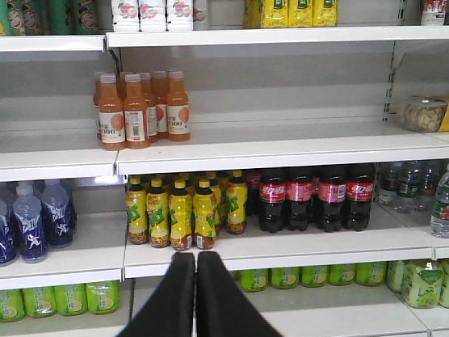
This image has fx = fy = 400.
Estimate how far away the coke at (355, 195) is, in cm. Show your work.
Physical span ≈ 7.4 cm
Endpoints: (346, 195), (371, 197)
Span in pixels = √((371 − 346)² + (197 − 195)²) = 25 px
Depth = focal length × physical span / span in pixels = 400 × 7.4 / 25 = 118.4 cm
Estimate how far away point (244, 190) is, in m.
1.196
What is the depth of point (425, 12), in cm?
101.3
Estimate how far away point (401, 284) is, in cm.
132.7
